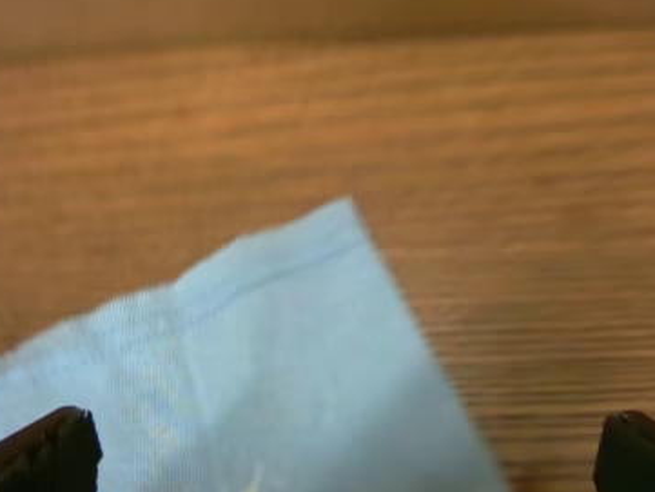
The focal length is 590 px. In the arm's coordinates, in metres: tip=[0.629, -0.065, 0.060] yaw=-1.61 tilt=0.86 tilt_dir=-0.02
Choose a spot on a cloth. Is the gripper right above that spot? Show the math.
Cloth: pixel (293, 445)
Where the gripper would land: (351, 461)
Gap right in the image ≈ -0.014 m
Gap up in the image ≈ 0.003 m
Image right, in the arm's axes = (cos(yaw), sin(yaw)) = (cos(-1.61), sin(-1.61)) = (-0.039, -0.999)
Image up, in the arm's axes = (-sin(yaw), cos(yaw)) = (0.999, -0.039)
Move = gap right × image right + gap up × image up = -0.014 × (-0.039, -0.999) + 0.003 × (0.999, -0.039) = (0.004, 0.014) m
New position = tip + move = (0.629, -0.065) + (0.004, 0.014) = (0.633, -0.051) m
Distance to move = √(0.004² + 0.014²) = 0.015 m
Lined up (within 0.02 m)? 0.015 < 0.02, so yes
